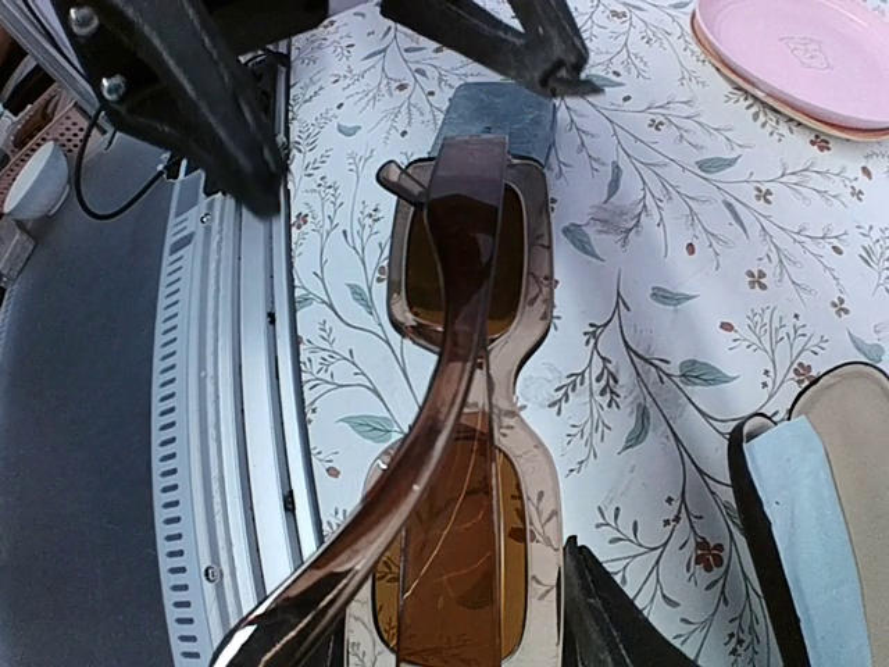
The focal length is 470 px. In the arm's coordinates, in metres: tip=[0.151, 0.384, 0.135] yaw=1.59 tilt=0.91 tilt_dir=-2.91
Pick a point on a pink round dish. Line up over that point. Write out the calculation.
Pink round dish: at (816, 54)
Going straight down, the gripper lands at: (453, 573)
Gap right in the picture ≈ 0.275 m
Gap up in the picture ≈ 0.304 m
Picture right, in the arm's axes = (cos(yaw), sin(yaw)) = (cos(1.59), sin(1.59)) = (-0.019, 1.000)
Picture up, in the arm's axes = (-sin(yaw), cos(yaw)) = (-1.000, -0.019)
Move = gap right × picture right + gap up × picture up = 0.275 × (-0.019, 1.000) + 0.304 × (-1.000, -0.019) = (-0.309, 0.269) m
Target = tip + move = (0.151, 0.384) + (-0.309, 0.269) = (-0.158, 0.653) m
Length of the move = √((-0.309)² + 0.269²) = 0.410 m
Lined up before the move (within 0.02 m)? 0.410 ≥ 0.02, so no
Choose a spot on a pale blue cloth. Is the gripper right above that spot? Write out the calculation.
Pale blue cloth: at (788, 462)
Going straight down, the gripper lands at: (453, 573)
Gap right in the picture ≈ 0.123 m
Gap up in the picture ≈ 0.024 m
Picture right, in the arm's axes = (cos(yaw), sin(yaw)) = (cos(1.59), sin(1.59)) = (-0.019, 1.000)
Picture up, in the arm's axes = (-sin(yaw), cos(yaw)) = (-1.000, -0.019)
Move = gap right × picture right + gap up × picture up = 0.123 × (-0.019, 1.000) + 0.024 × (-1.000, -0.019) = (-0.026, 0.123) m
Target = tip + move = (0.151, 0.384) + (-0.026, 0.123) = (0.125, 0.507) m
Length of the move = √((-0.026)² + 0.123²) = 0.126 m
Lined up (within 0.02 m)? 0.126 ≥ 0.02, so no
